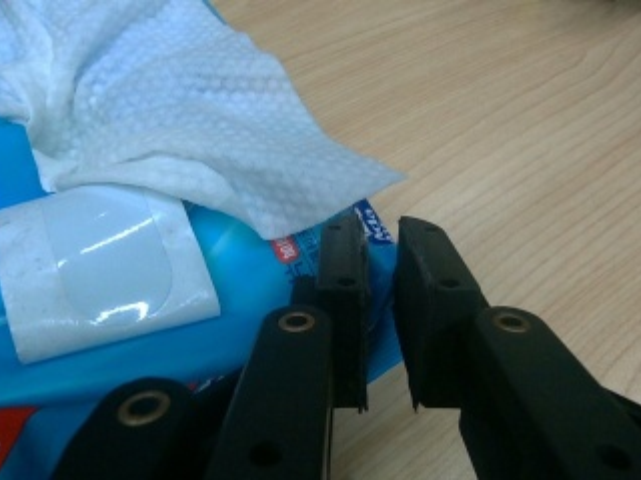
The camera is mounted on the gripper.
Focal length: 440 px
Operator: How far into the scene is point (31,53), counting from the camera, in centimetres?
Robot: 17.3 centimetres.
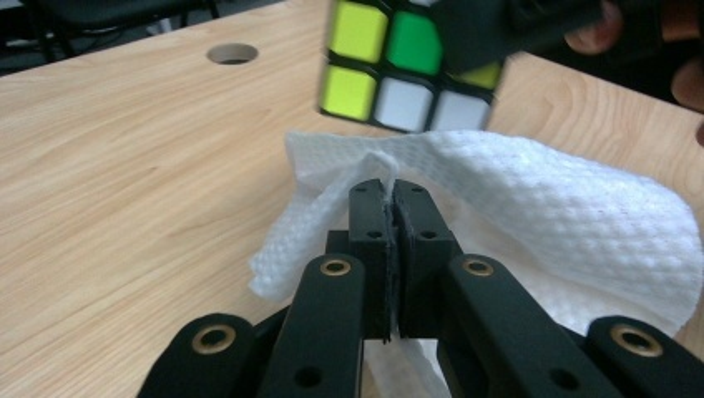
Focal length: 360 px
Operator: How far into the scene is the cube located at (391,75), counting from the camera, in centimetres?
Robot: 11.4 centimetres.
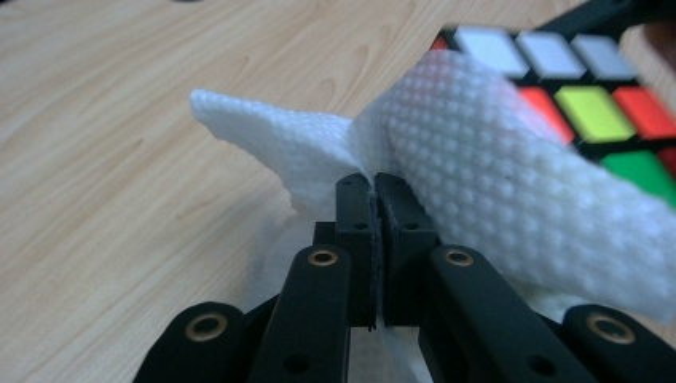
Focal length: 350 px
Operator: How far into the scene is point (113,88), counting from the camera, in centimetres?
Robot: 23.2 centimetres.
